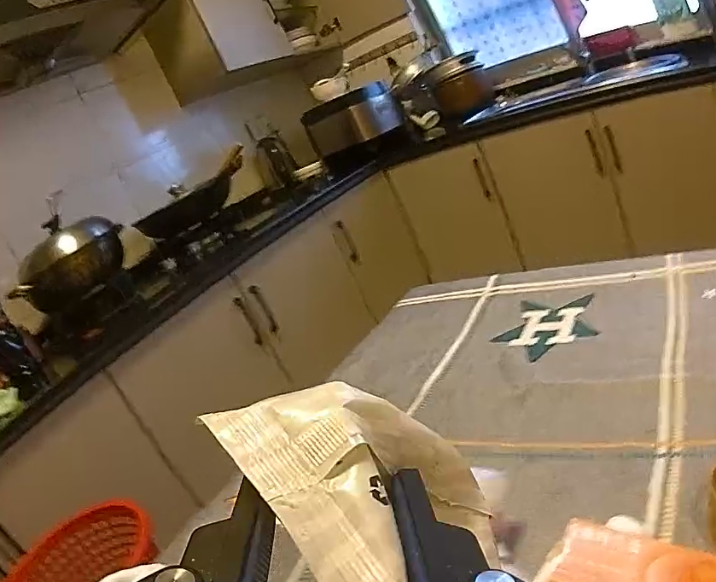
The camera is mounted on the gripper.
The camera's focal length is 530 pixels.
[INFO] the spot at pixel column 32, row 68 depth from viewpoint (meters): 1.22
[INFO] the spot at pixel column 289, row 371 observed depth (meters): 1.30
[INFO] the spot at pixel column 21, row 375 z-depth (meters): 0.96
[INFO] the spot at pixel column 259, row 302 z distance from camera (meters): 1.25
[INFO] nearer item, the spot at pixel column 346, row 63 vs the spot at pixel column 699, row 483: spot at pixel column 699, row 483
